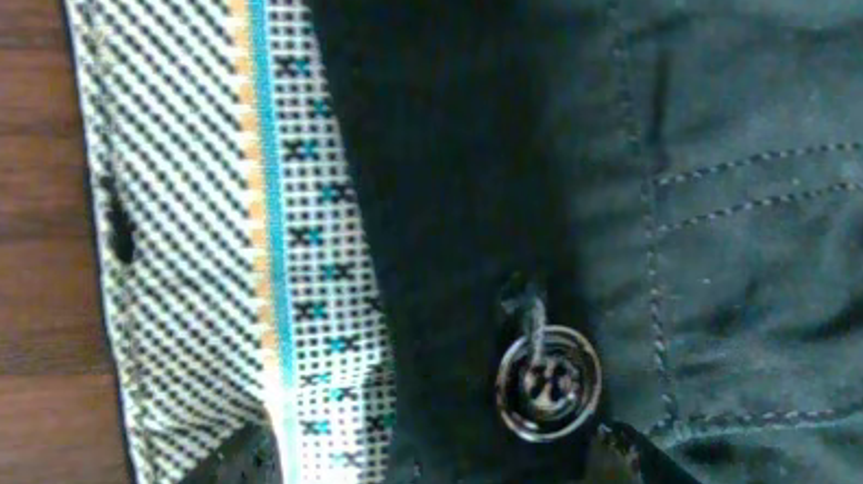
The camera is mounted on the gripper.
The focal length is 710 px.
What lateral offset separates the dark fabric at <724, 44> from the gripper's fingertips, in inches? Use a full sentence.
The lateral offset of the dark fabric at <724, 44> from the gripper fingertips is 1.8in to the right.
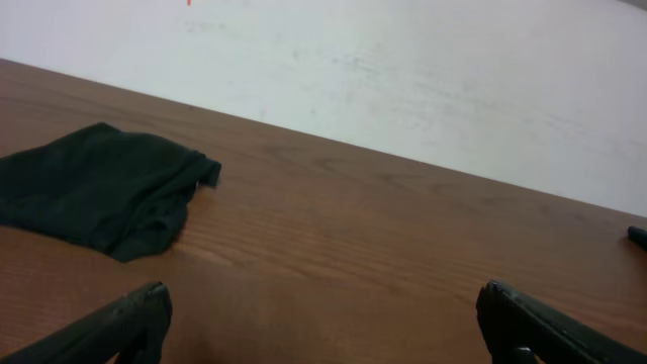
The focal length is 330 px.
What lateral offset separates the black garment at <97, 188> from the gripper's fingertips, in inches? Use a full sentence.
The lateral offset of the black garment at <97, 188> from the gripper fingertips is 8.5in to the left.
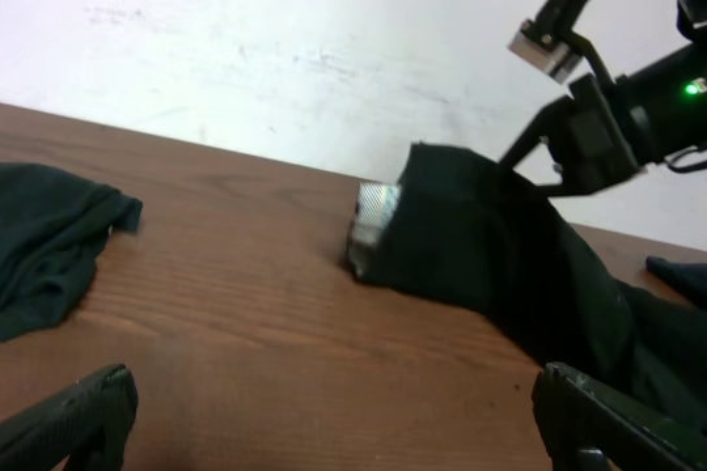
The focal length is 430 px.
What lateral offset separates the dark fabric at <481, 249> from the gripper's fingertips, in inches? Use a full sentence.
The lateral offset of the dark fabric at <481, 249> from the gripper fingertips is 5.1in to the right.
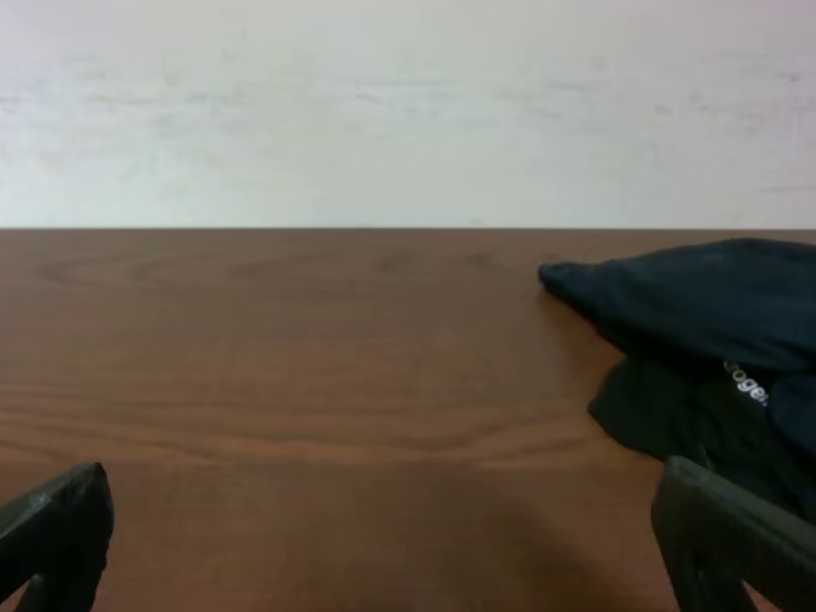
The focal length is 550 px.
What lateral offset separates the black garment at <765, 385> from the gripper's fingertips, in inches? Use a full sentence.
The lateral offset of the black garment at <765, 385> from the gripper fingertips is 8.7in to the right.
